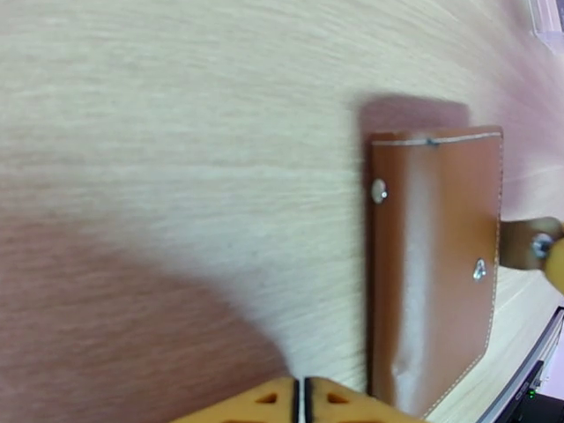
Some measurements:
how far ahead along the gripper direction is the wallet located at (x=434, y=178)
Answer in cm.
3.4 cm.

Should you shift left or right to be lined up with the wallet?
Right.

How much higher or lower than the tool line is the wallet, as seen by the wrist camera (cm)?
Up by 4.6 cm.

